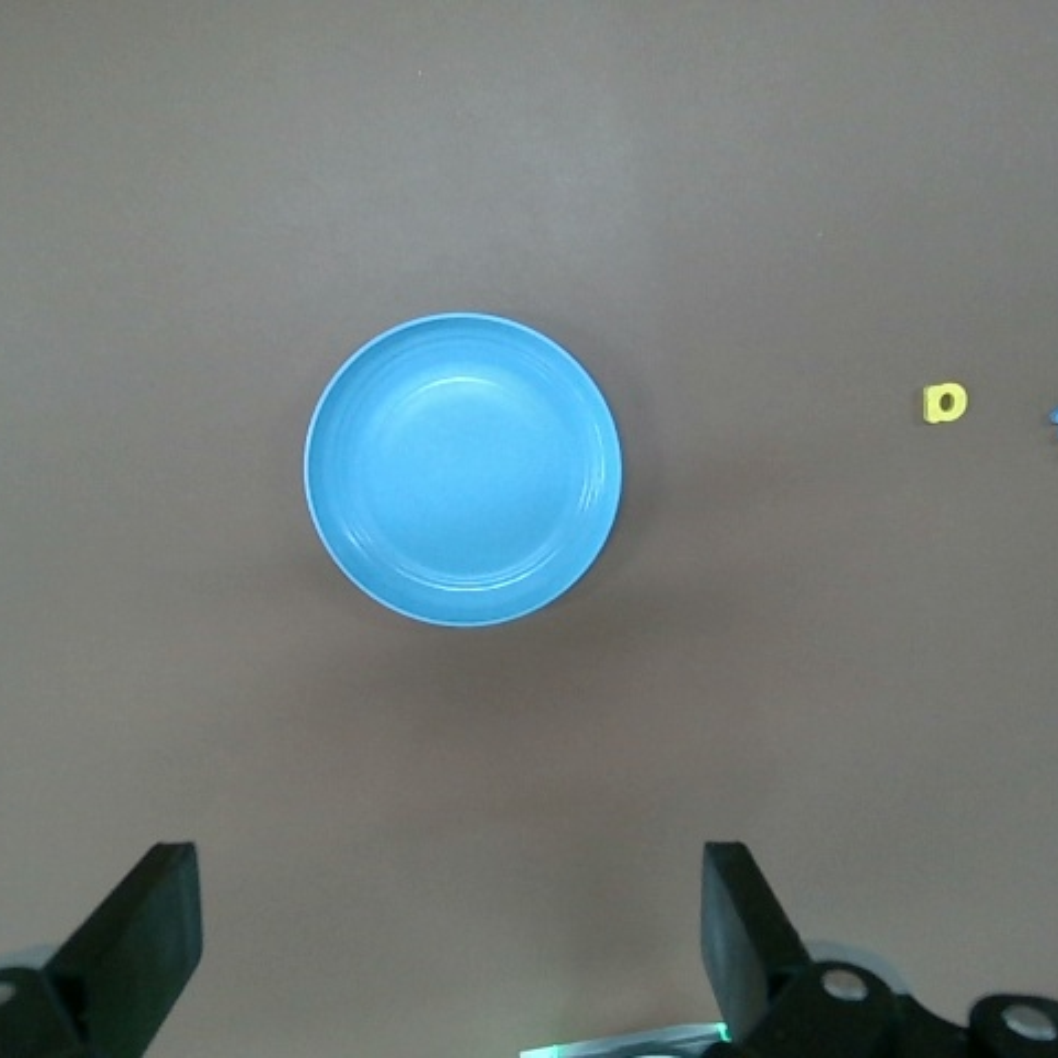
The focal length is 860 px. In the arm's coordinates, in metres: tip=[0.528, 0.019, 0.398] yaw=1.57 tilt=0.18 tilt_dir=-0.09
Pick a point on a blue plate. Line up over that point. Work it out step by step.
Blue plate: pixel (463, 461)
Going straight down, the gripper lands at: (499, 471)
Offset right in the picture ≈ -0.023 m
Offset up in the picture ≈ 0.006 m
Picture right, in the arm's axes = (cos(yaw), sin(yaw)) = (cos(1.57), sin(1.57)) = (0.001, 1.000)
Picture up, in the arm's axes = (-sin(yaw), cos(yaw)) = (-1.000, 0.001)
Move = offset right × picture right + offset up × picture up = -0.023 × (0.001, 1.000) + 0.006 × (-1.000, 0.001) = (-0.006, -0.023) m
Goal = tip + move = (0.528, 0.019) + (-0.006, -0.023) = (0.522, -0.004) m
Length of the move = √((-0.006)² + (-0.023)²) = 0.024 m
Lined up already (within 0.02 m)? 0.024 ≥ 0.02, so no
